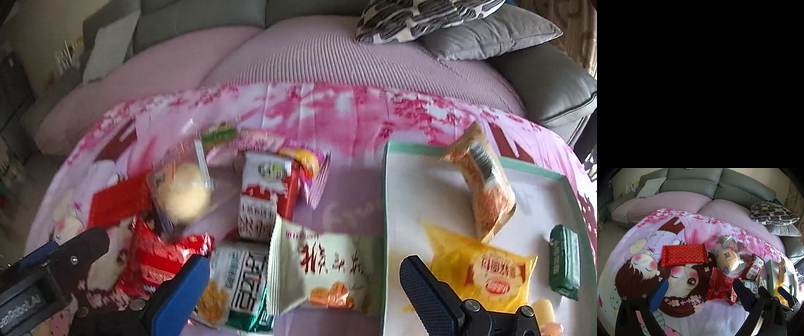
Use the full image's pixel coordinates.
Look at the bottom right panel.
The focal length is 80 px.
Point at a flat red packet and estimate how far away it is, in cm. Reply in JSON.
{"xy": [684, 255], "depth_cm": 19.9}
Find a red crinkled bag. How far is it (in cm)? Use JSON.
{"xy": [720, 286], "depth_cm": 14.1}
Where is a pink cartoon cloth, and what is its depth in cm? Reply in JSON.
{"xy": [648, 271], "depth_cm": 16.7}
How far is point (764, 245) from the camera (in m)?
0.295
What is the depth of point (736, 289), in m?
0.096
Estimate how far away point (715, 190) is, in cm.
65.9
